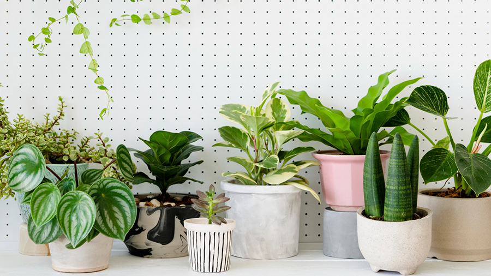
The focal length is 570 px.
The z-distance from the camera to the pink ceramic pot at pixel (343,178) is 1.01m.
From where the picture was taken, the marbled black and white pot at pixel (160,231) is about 1.00m away.
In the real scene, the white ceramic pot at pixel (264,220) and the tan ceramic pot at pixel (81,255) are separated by 0.31m, point to point.
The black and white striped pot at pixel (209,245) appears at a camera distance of 0.93m.
